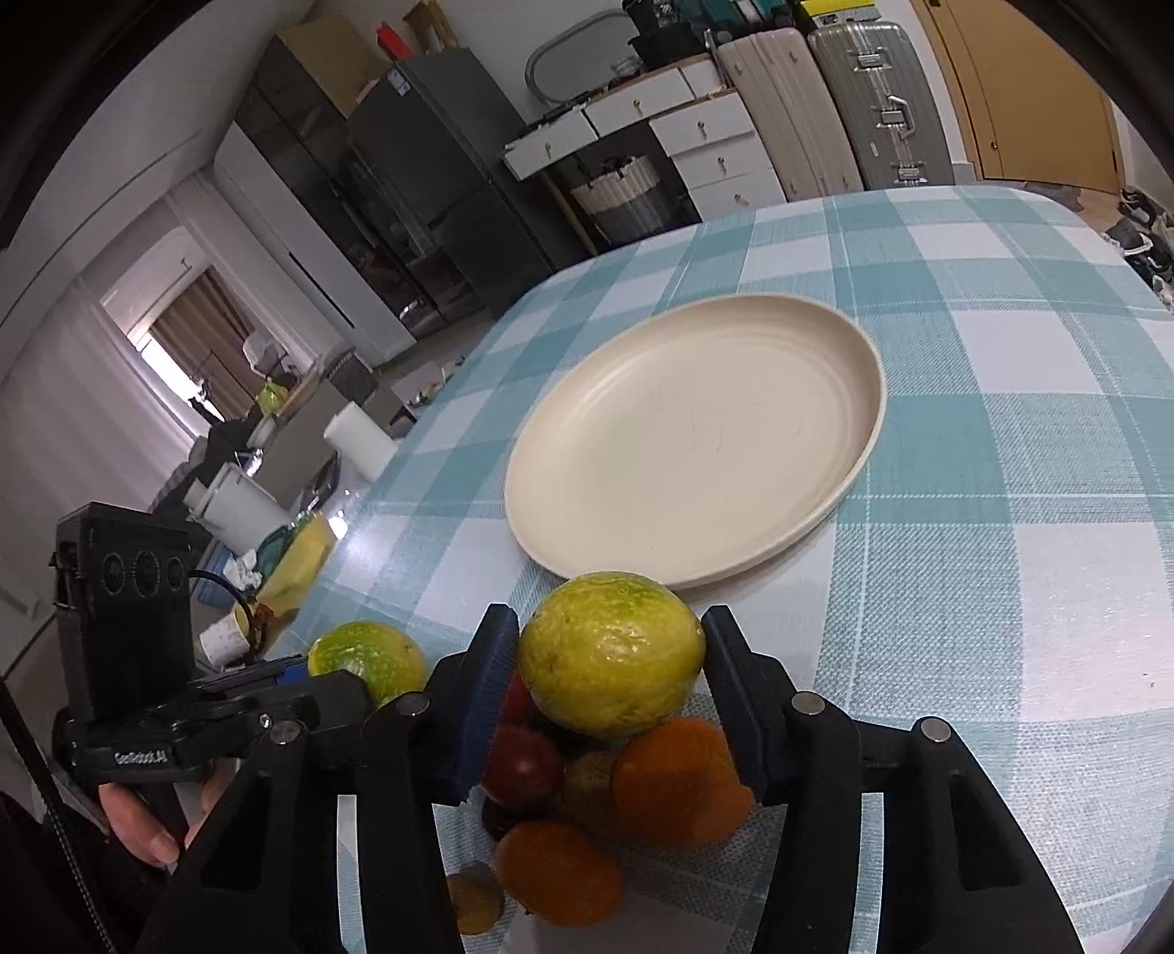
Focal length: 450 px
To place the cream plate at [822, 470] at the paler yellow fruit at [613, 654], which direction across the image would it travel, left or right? left
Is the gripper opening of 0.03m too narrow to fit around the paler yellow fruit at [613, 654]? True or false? true
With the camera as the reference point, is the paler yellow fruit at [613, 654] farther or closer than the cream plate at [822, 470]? closer
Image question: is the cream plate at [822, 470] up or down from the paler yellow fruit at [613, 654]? up
